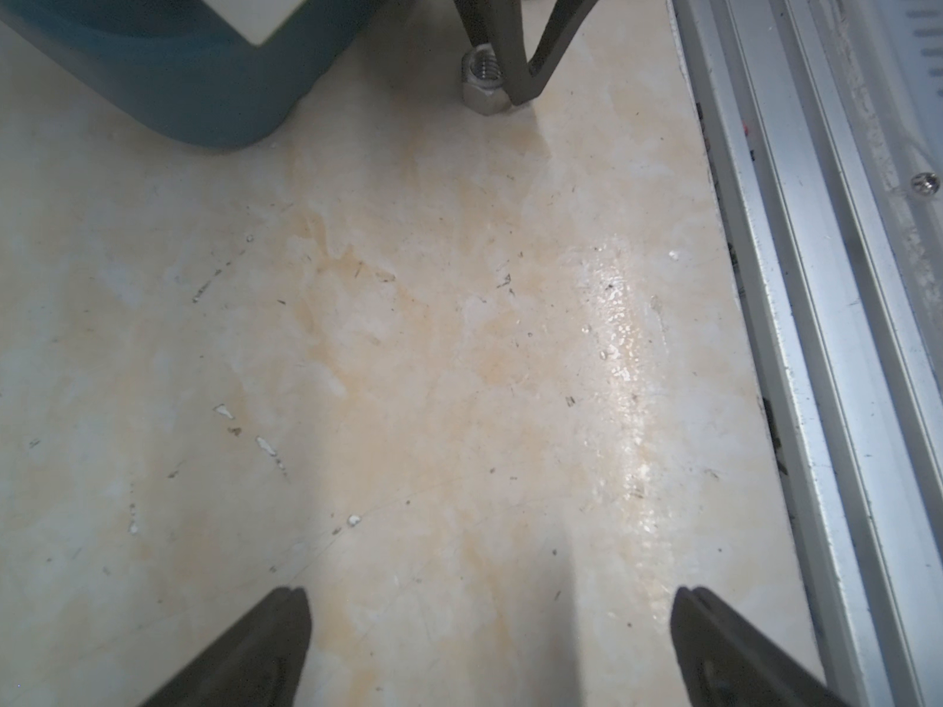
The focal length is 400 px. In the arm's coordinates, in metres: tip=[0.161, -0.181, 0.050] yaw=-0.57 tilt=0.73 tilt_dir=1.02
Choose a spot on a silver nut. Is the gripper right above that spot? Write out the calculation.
Silver nut: at (482, 79)
Going straight down, the gripper lands at: (481, 565)
Error right in the picture ≈ 0.003 m
Error up in the picture ≈ 0.186 m
Picture right, in the arm's axes = (cos(yaw), sin(yaw)) = (cos(-0.57), sin(-0.57)) = (0.842, -0.540)
Picture up, in the arm's axes = (-sin(yaw), cos(yaw)) = (0.540, 0.842)
Move = error right * picture right + error up * picture up = 0.003 * (0.842, -0.540) + 0.186 * (0.540, 0.842) = (0.103, 0.155) m
Target = tip + move = (0.161, -0.181) + (0.103, 0.155) = (0.264, -0.026) m
Length of the move = sqrt(0.103^2 + 0.155^2) = 0.186 m
Lined up (within 0.02 m)? 0.186 >= 0.02, so no
